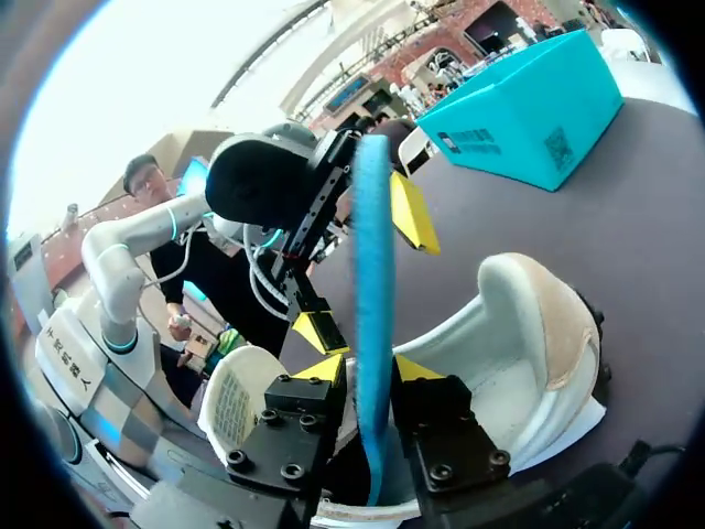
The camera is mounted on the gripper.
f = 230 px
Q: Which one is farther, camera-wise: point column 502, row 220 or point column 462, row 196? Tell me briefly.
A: Point column 462, row 196, by depth.
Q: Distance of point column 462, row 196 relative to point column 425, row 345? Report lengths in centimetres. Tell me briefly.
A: Roughly 33.8cm in a straight line.
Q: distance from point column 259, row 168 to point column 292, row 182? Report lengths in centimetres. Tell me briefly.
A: roughly 2.9cm
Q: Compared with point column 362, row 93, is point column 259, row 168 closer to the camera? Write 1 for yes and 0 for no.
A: 1
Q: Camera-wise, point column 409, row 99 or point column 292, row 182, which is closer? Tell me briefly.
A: point column 292, row 182
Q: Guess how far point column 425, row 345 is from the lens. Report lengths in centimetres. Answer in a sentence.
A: Its depth is about 11.6cm.
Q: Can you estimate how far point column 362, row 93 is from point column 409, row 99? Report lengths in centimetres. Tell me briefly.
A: About 256.9cm apart.
